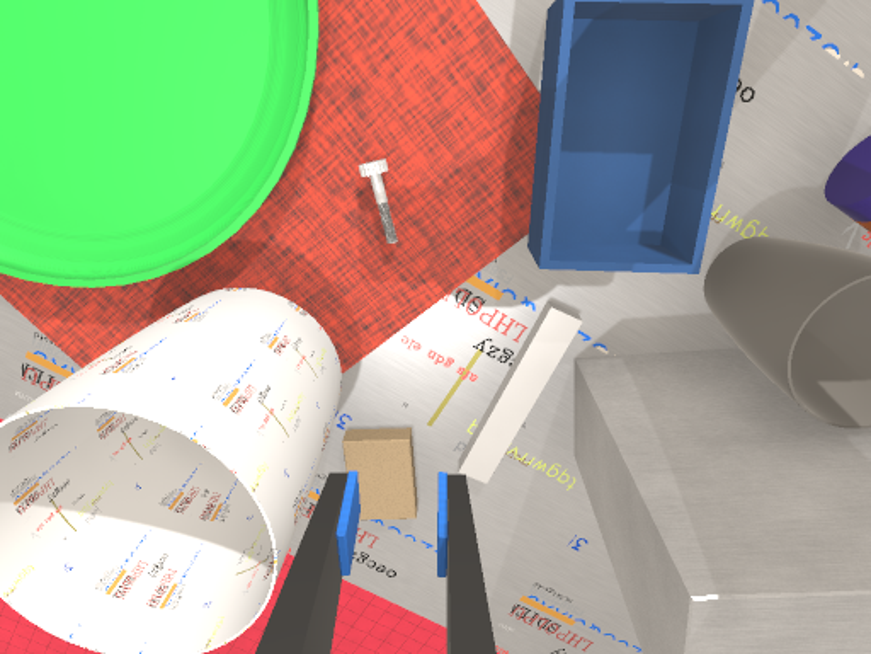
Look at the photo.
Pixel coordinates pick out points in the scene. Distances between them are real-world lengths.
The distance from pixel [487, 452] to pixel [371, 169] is 17.8 cm.
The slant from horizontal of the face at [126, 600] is 90°.
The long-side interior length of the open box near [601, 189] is 10.6 cm.
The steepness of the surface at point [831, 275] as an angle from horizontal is 89°.
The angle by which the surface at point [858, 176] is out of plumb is 0°.
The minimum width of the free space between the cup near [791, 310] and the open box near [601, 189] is 2.1 cm.
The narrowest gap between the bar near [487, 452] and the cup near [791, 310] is 6.7 cm.
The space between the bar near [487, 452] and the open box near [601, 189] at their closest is 3.0 cm.
